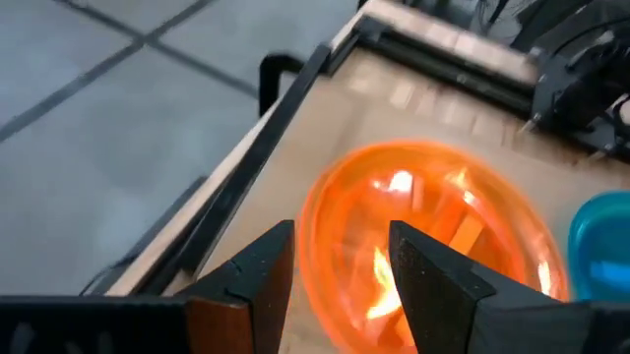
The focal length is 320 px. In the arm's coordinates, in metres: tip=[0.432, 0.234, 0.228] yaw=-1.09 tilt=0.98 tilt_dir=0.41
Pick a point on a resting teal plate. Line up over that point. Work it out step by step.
Resting teal plate: pixel (600, 225)
Spot straight below the gripper: (321, 298)
Offset right in the picture ≈ 0.200 m
Offset up in the picture ≈ 0.056 m
Picture right, in the arm's axes = (cos(yaw), sin(yaw)) = (cos(-1.09), sin(-1.09)) = (0.462, -0.887)
Picture up, in the arm's axes = (-sin(yaw), cos(yaw)) = (0.887, 0.462)
Move = offset right × picture right + offset up × picture up = 0.200 × (0.462, -0.887) + 0.056 × (0.887, 0.462) = (0.142, -0.152) m
Target = tip + move = (0.432, 0.234) + (0.142, -0.152) = (0.574, 0.082) m
Distance to move = √(0.142² + (-0.152)²) = 0.208 m
Lined up before moving (within 0.02 m)? 0.208 ≥ 0.02, so no
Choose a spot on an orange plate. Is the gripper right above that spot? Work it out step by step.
Orange plate: pixel (411, 182)
Spot straight below the gripper: (321, 298)
Offset right in the picture ≈ 0.066 m
Offset up in the picture ≈ 0.083 m
Picture right, in the arm's axes = (cos(yaw), sin(yaw)) = (cos(-1.09), sin(-1.09)) = (0.462, -0.887)
Picture up, in the arm's axes = (-sin(yaw), cos(yaw)) = (0.887, 0.462)
Move = offset right × picture right + offset up × picture up = 0.066 × (0.462, -0.887) + 0.083 × (0.887, 0.462) = (0.104, -0.020) m
Target = tip + move = (0.432, 0.234) + (0.104, -0.020) = (0.536, 0.214) m
Distance to move = √(0.104² + (-0.020)²) = 0.106 m
Lined up (within 0.02 m)? 0.106 ≥ 0.02, so no
